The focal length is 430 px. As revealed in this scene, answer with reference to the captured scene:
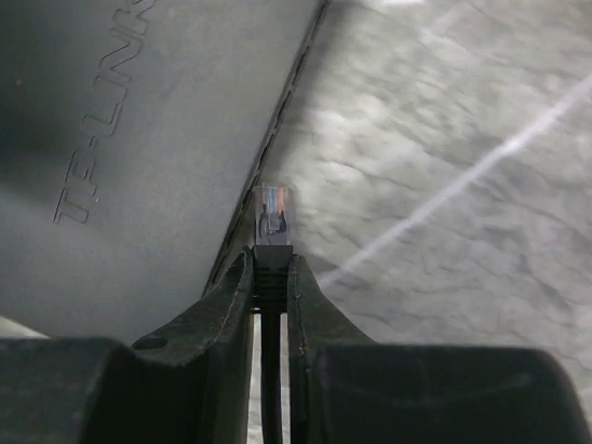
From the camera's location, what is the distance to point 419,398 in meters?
0.032

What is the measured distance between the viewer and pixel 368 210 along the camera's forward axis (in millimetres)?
152

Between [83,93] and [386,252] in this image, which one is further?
[386,252]

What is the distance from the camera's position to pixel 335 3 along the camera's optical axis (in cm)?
13.8

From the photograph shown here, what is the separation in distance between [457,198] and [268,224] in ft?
0.217

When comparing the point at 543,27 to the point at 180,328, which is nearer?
the point at 180,328

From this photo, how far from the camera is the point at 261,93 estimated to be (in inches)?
4.84

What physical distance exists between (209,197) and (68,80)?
5.5 centimetres

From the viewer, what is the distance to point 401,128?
145mm

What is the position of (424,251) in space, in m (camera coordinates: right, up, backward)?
(0.046, -0.010, -0.153)

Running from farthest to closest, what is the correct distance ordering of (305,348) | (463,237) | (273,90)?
(463,237)
(273,90)
(305,348)

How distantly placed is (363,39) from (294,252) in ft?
0.253

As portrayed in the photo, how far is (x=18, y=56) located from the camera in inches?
4.91

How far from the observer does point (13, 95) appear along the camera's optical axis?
127mm

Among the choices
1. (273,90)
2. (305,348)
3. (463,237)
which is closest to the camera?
(305,348)

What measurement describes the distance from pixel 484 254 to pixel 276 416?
9.0 cm

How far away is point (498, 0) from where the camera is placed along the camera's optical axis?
0.438 ft

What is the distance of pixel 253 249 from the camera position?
144 millimetres

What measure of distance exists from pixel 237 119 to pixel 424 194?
70 mm

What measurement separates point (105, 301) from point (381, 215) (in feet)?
0.324

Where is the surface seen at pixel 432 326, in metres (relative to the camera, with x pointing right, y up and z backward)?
(0.051, -0.039, -0.159)

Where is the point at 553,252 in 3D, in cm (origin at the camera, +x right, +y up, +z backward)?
(9.0, -1.1, -14.9)
